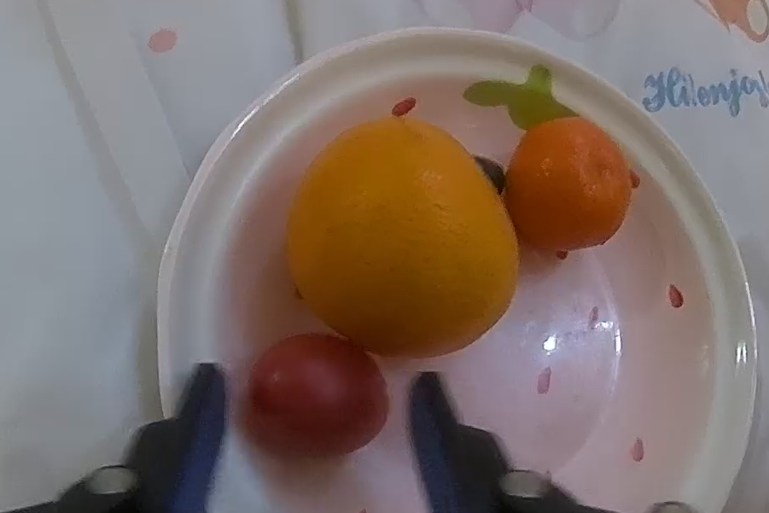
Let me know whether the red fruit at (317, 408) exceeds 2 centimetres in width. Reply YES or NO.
YES

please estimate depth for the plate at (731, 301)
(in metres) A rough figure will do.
The camera is 0.15 metres from the plate at (731, 301).

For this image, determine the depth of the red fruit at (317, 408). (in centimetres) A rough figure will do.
The depth is 12 centimetres.

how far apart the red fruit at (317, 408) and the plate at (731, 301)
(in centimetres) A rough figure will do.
Around 16 centimetres, point to point.

